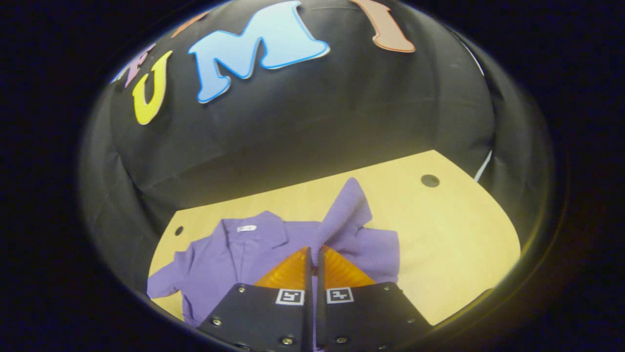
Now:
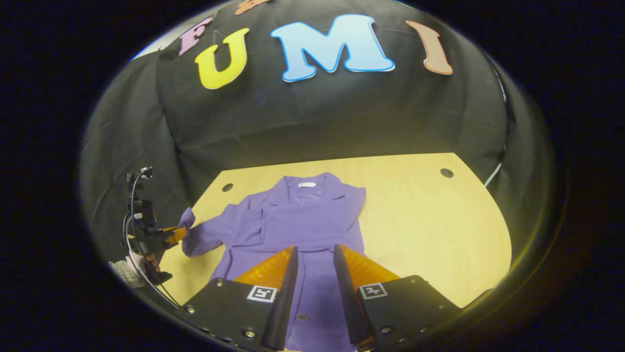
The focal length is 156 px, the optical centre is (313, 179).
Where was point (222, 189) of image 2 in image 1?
[175, 233]
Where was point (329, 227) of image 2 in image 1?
hidden
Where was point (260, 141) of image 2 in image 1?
[198, 176]
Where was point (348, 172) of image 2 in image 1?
[297, 203]
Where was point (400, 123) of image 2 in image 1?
[355, 126]
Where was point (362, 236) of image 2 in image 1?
hidden
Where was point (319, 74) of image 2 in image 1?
[234, 84]
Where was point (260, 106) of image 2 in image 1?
[186, 137]
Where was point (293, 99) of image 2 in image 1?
[214, 122]
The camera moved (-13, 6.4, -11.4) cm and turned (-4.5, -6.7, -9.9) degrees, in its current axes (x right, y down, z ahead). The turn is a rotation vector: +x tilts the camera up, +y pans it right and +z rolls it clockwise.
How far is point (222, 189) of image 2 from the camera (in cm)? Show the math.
Same point in image 1: (175, 233)
Lens distortion: too large to triangulate
Depth: about 57.9 cm
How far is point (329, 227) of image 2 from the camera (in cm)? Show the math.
Same point in image 1: hidden, so can't triangulate
Depth: about 34.9 cm
